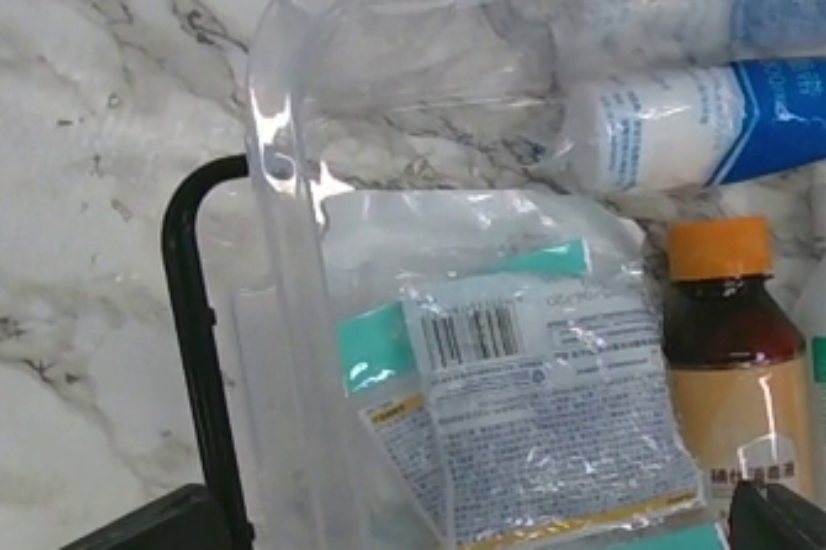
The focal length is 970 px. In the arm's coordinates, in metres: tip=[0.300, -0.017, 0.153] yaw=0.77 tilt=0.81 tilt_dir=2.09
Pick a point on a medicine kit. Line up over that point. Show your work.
Medicine kit: pixel (440, 381)
Going straight down, the gripper lands at: (385, 414)
Gap right in the picture ≈ 0.014 m
Gap up in the picture ≈ 0.009 m
Picture right, in the arm's axes = (cos(yaw), sin(yaw)) = (cos(0.77), sin(0.77)) = (0.718, 0.696)
Picture up, in the arm's axes = (-sin(yaw), cos(yaw)) = (-0.696, 0.718)
Move = gap right × picture right + gap up × picture up = 0.014 × (0.718, 0.696) + 0.009 × (-0.696, 0.718) = (0.004, 0.016) m
Target = tip + move = (0.300, -0.017) + (0.004, 0.016) = (0.304, -0.001) m
Length of the move = √(0.004² + 0.016²) = 0.016 m
Lined up to begin with (within 0.02 m)? 0.016 < 0.02, so yes
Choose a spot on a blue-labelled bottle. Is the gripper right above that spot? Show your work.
Blue-labelled bottle: pixel (713, 124)
Going straight down, the gripper lands at: (385, 414)
Gap right in the picture ≈ 0.091 m
Gap up in the picture ≈ 0.078 m
Picture right, in the arm's axes = (cos(yaw), sin(yaw)) = (cos(0.77), sin(0.77)) = (0.718, 0.696)
Picture up, in the arm's axes = (-sin(yaw), cos(yaw)) = (-0.696, 0.718)
Move = gap right × picture right + gap up × picture up = 0.091 × (0.718, 0.696) + 0.078 × (-0.696, 0.718) = (0.011, 0.119) m
Target = tip + move = (0.300, -0.017) + (0.011, 0.119) = (0.311, 0.102) m
Length of the move = √(0.011² + 0.119²) = 0.120 m
Lined up (within 0.02 m)? 0.120 ≥ 0.02, so no
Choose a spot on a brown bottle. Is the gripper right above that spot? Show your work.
Brown bottle: pixel (736, 351)
Going straight down, the gripper lands at: (385, 414)
Gap right in the picture ≈ 0.096 m
Gap up in the picture ≈ 0.016 m
Picture right, in the arm's axes = (cos(yaw), sin(yaw)) = (cos(0.77), sin(0.77)) = (0.718, 0.696)
Picture up, in the arm's axes = (-sin(yaw), cos(yaw)) = (-0.696, 0.718)
Move = gap right × picture right + gap up × picture up = 0.096 × (0.718, 0.696) + 0.016 × (-0.696, 0.718) = (0.058, 0.078) m
Target = tip + move = (0.300, -0.017) + (0.058, 0.078) = (0.358, 0.061) m
Length of the move = √(0.058² + 0.078²) = 0.097 m
Lined up (within 0.02 m)? 0.097 ≥ 0.02, so no
